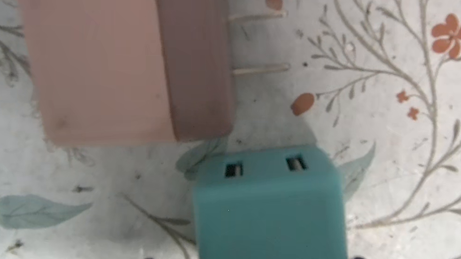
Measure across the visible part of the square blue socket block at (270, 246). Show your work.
True span ≈ 3.7 cm
Endpoints: (198, 254), (345, 238)
Span in the image = sqrt((345 - 198)^2 + (254 - 238)^2) = 148 px
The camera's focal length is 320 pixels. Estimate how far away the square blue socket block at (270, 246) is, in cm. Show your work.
Distance = focal length * true span / span in the image = 320 * 3.7 / 148 = 8.0 cm
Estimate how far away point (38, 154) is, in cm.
10.3
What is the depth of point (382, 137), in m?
0.105
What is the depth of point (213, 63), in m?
0.074
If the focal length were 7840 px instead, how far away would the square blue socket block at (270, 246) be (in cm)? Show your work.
Distance = focal length * true span / span in the image = 7840 * 3.7 / 148 = 196.0 cm
